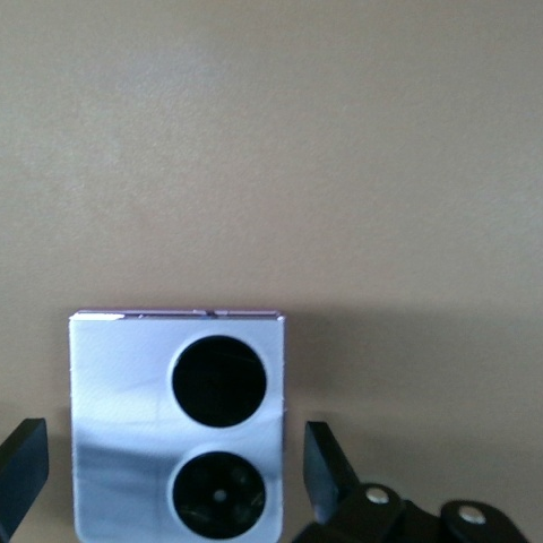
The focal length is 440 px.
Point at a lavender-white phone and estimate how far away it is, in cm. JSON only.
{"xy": [178, 424], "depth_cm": 14.8}
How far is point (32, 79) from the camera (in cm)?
16.2
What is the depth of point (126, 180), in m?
0.162
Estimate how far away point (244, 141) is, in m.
0.160
